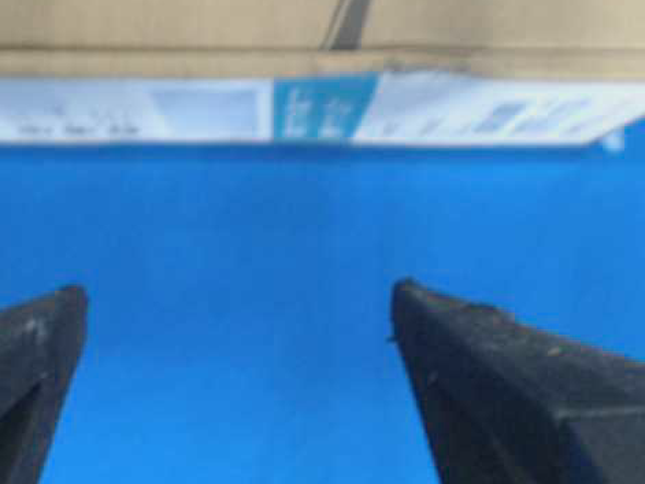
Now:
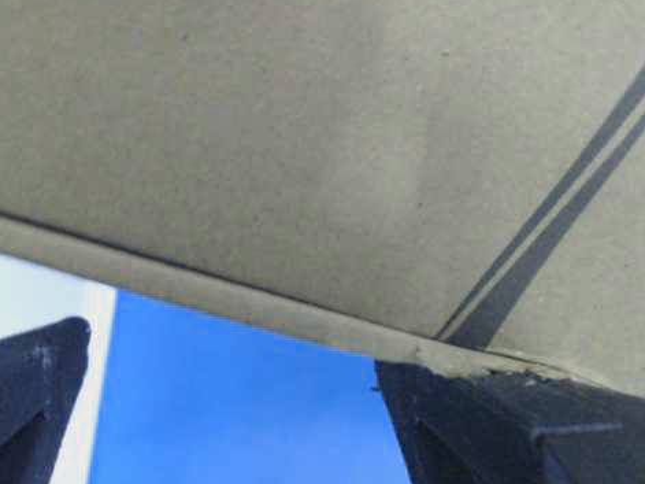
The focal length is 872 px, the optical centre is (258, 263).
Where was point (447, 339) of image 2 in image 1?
moved
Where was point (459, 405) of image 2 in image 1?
on the gripper
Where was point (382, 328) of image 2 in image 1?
moved
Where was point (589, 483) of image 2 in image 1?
on the gripper
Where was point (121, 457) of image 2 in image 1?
out of view
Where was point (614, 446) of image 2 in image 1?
on the gripper
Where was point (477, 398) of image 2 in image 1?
on the gripper
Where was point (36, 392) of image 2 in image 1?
on the gripper
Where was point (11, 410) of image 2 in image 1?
on the gripper
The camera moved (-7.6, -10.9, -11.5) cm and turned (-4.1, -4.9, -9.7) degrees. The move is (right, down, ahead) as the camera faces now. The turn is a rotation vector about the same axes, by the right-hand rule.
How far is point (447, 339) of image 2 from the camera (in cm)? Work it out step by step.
Match in image 1: it moved, so can't triangulate
Depth ≈ 12.7 cm
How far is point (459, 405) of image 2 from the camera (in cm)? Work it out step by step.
Match in image 1: it moves with the camera, so can't triangulate
Depth ≈ 11.6 cm
